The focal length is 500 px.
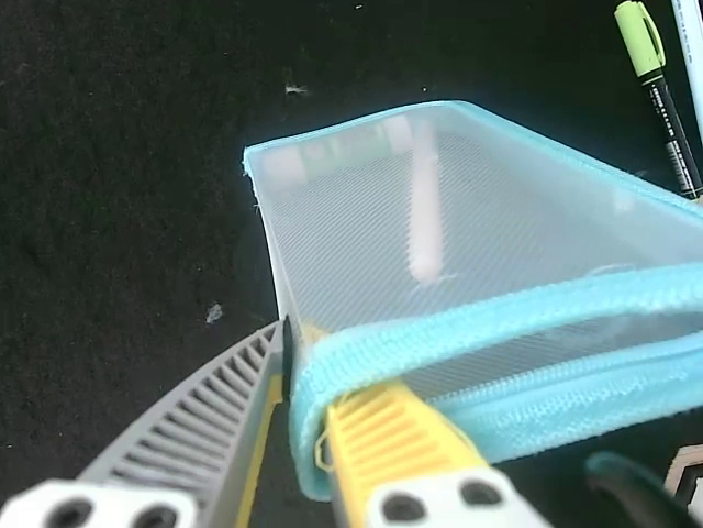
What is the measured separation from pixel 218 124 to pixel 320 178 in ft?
0.243

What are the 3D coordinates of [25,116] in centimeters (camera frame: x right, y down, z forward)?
(-18.3, -8.3, 29.4)

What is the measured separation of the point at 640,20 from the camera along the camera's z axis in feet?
0.914

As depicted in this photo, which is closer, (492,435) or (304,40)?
(492,435)

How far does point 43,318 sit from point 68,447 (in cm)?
7.7

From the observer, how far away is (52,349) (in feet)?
0.966

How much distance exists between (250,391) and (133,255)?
21.7 cm

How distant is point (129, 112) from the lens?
0.957 ft

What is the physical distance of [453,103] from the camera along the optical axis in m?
0.281

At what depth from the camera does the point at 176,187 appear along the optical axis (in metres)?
0.291

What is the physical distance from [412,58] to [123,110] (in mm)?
170

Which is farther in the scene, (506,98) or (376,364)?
(506,98)

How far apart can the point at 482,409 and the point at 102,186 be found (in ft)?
0.857

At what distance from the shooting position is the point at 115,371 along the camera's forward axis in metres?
0.293

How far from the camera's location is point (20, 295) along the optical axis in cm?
29.5

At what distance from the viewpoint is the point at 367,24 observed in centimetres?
28.8

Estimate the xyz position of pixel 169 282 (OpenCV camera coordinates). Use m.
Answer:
(-0.098, 0.014, 0.291)

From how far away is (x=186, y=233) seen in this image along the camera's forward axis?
29.1cm

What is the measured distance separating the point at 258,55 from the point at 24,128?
144 mm

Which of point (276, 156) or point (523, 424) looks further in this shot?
point (276, 156)

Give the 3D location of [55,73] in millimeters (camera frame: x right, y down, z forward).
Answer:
(-165, -108, 293)
